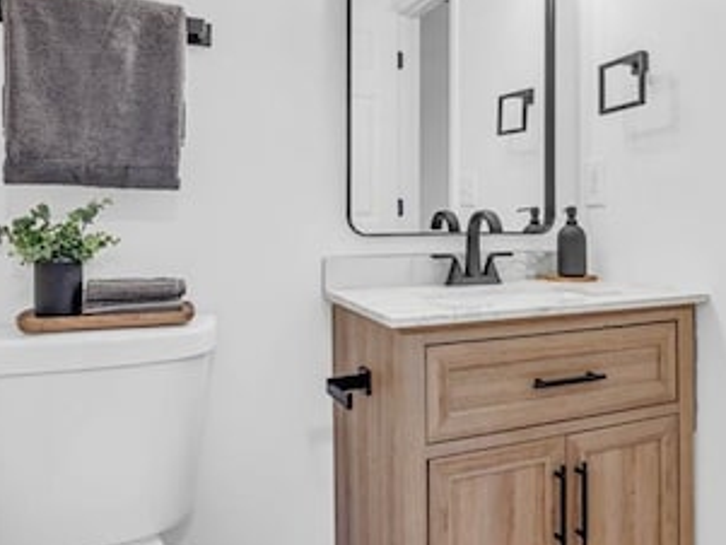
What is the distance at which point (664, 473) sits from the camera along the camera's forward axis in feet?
4.72

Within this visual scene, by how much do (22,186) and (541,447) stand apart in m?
1.15

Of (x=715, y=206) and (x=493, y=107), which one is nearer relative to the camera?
(x=715, y=206)

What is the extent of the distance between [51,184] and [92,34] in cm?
31

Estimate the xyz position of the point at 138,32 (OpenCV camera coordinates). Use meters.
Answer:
(-0.45, -0.50, 1.43)

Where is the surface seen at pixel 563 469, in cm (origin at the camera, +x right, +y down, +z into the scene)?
(40, 38, 134)

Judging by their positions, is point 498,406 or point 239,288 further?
point 239,288

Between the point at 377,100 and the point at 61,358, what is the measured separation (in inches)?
34.8

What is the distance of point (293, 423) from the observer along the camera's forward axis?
1.67 m

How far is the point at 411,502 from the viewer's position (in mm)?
1248

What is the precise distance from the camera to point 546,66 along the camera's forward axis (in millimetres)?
1831

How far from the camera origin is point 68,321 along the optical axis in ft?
4.32

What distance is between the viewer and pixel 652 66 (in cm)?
157

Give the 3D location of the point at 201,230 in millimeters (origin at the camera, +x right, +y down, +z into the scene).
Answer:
(-346, -100, 1562)

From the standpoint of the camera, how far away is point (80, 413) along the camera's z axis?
1.29m

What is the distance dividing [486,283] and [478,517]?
590 mm

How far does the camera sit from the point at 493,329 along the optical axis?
1.27 meters

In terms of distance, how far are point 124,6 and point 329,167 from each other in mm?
547

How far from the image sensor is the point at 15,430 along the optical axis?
1.28 m

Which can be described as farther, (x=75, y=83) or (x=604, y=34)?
(x=604, y=34)

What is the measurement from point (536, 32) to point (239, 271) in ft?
3.38
